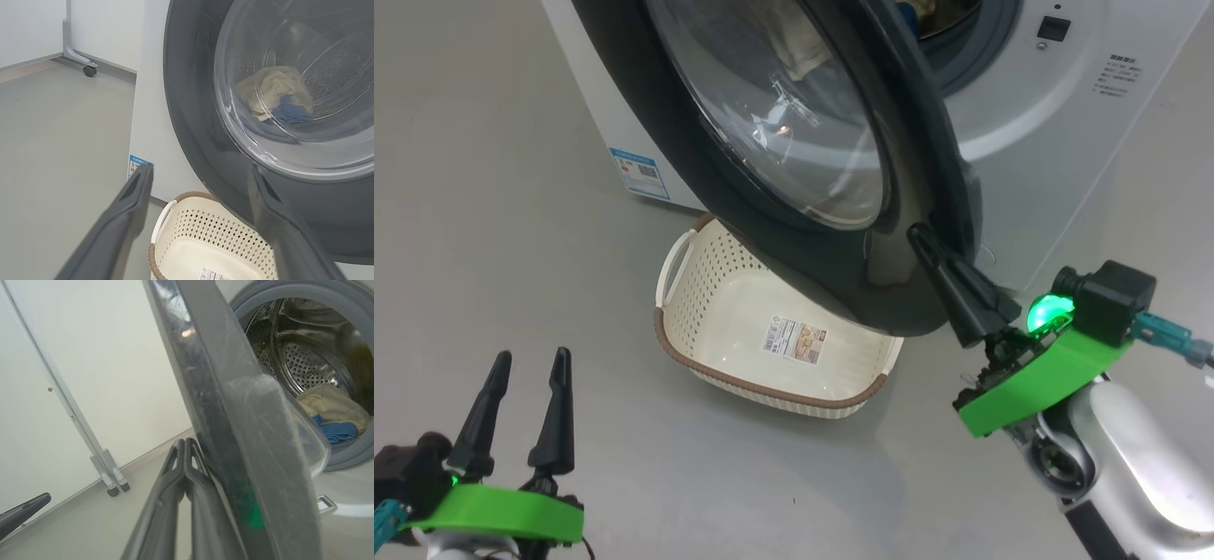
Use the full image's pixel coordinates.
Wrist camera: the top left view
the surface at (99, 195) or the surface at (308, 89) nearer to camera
surface at (308, 89)

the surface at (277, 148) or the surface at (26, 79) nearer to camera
surface at (277, 148)

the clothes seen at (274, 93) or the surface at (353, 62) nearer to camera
surface at (353, 62)

